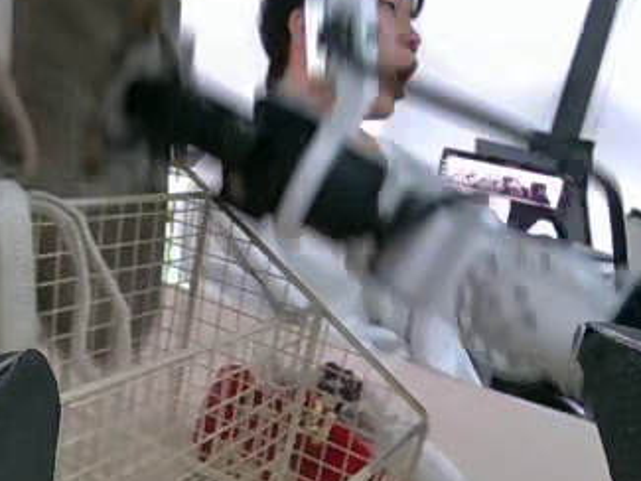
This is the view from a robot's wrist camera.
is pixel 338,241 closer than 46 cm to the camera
yes
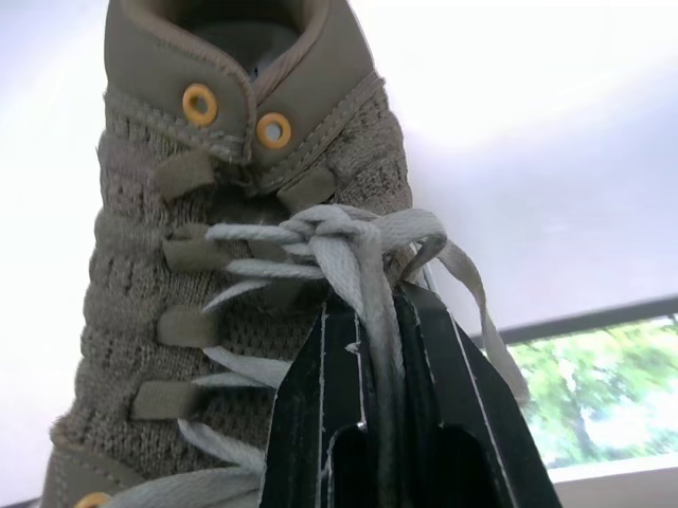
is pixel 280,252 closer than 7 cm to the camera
no
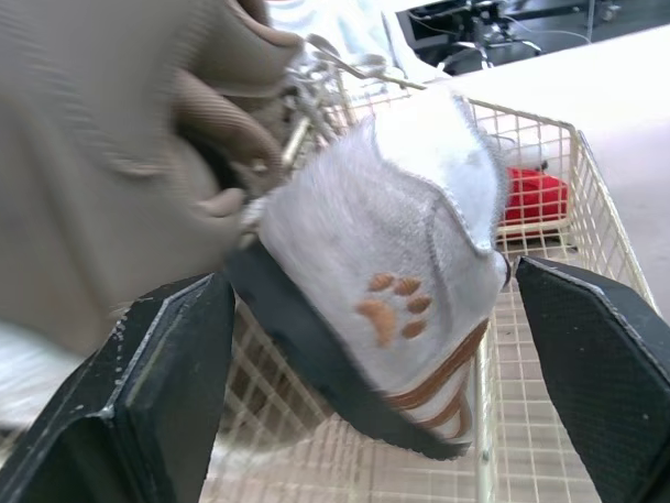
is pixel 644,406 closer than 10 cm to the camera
yes
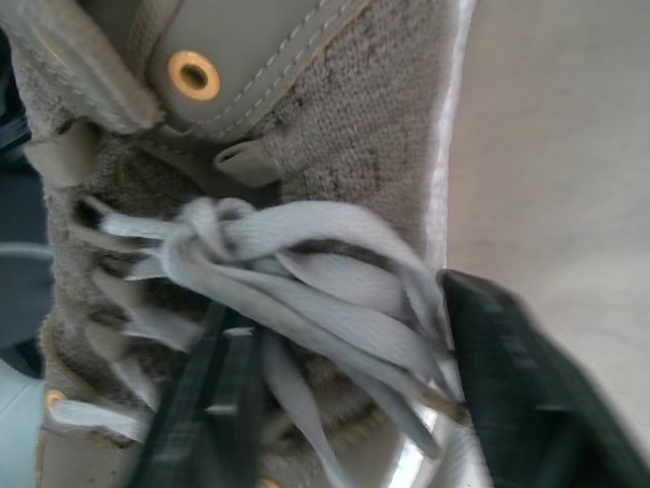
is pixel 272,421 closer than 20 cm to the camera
yes
